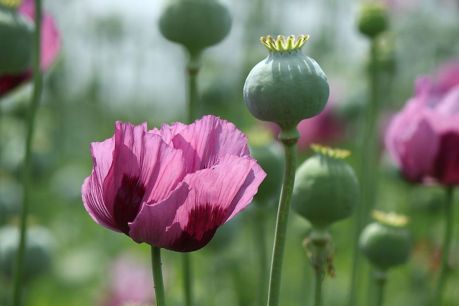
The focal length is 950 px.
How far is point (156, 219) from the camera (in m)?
0.454
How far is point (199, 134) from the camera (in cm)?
48.5
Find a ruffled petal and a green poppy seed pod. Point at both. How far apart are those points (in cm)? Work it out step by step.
Ruffled petal: pixel (199, 205), depth ≈ 46.5 cm
Green poppy seed pod: pixel (286, 84), depth ≈ 45.7 cm
Gap in the image plane ≈ 7.3 cm
Depth gap = 46.5 - 45.7 = 0.8 cm
Distance = sqrt(gap in the image plane^2 + depth gap^2) = sqrt(7.3^2 + 0.8^2) = 7.3 cm
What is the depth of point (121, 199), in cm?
47.1
